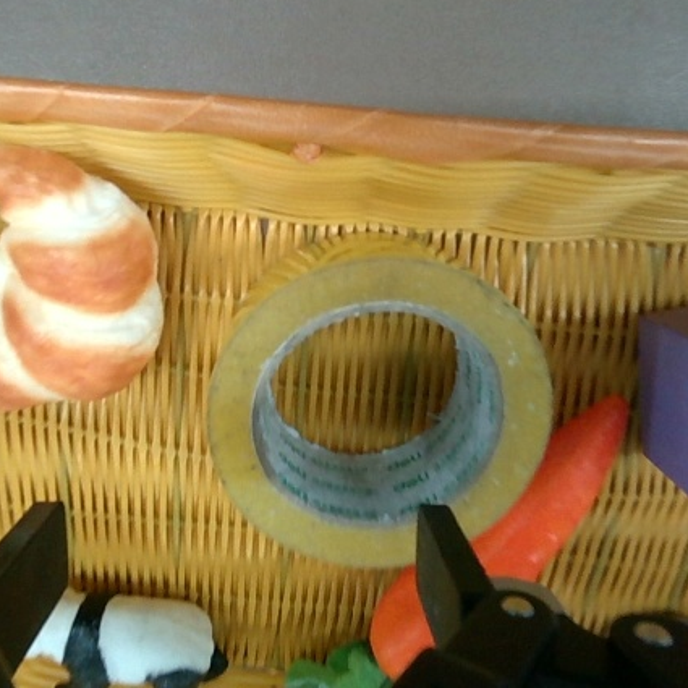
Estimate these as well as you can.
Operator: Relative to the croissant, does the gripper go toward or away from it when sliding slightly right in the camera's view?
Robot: Away from.
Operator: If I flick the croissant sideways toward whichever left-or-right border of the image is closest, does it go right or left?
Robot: Left.
